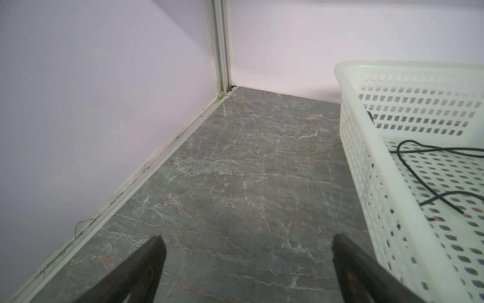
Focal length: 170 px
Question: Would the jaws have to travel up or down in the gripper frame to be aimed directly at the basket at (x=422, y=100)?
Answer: up

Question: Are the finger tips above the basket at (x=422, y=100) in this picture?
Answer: no

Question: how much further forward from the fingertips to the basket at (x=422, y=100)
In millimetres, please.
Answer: 195 millimetres

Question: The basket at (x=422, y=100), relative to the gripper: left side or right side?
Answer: right

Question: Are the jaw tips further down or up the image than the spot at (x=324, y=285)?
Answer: up

